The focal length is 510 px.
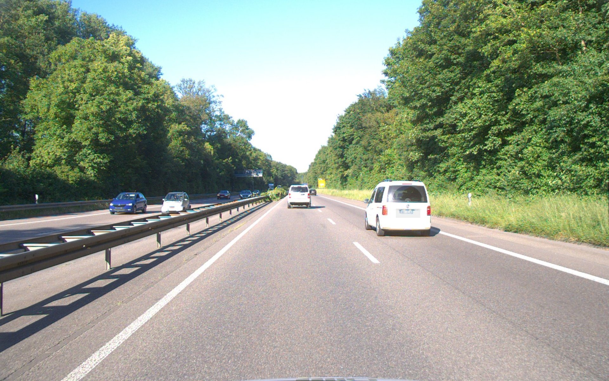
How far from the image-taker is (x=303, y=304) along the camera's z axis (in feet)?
23.0

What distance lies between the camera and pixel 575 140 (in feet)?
70.1

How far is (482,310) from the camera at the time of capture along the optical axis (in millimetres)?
6629

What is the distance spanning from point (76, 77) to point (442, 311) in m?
47.9

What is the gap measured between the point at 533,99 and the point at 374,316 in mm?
23505

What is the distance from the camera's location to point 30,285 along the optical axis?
963cm

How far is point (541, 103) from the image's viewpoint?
1019 inches

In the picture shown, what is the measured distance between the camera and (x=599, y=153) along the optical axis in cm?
1985

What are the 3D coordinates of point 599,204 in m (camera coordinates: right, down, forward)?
(9.27, 0.52, 16.37)

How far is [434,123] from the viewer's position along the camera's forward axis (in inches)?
1489

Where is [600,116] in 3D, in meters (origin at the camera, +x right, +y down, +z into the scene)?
(10.98, -2.53, 19.32)

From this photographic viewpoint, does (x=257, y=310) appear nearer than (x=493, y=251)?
Yes

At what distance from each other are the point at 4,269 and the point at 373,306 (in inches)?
184

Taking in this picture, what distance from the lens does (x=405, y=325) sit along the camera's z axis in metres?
5.90

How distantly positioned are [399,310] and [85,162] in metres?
47.6

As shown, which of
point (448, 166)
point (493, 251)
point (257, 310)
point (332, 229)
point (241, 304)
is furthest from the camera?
point (448, 166)

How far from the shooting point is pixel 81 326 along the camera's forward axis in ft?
19.1

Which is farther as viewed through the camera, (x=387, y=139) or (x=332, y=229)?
(x=387, y=139)

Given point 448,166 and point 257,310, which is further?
point 448,166

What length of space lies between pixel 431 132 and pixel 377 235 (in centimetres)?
2202

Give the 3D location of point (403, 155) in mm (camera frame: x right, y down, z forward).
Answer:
(9439, -3073, 51585)

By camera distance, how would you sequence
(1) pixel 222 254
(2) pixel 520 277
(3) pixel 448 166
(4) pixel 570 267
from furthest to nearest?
(3) pixel 448 166, (1) pixel 222 254, (4) pixel 570 267, (2) pixel 520 277

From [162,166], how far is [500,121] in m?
46.3
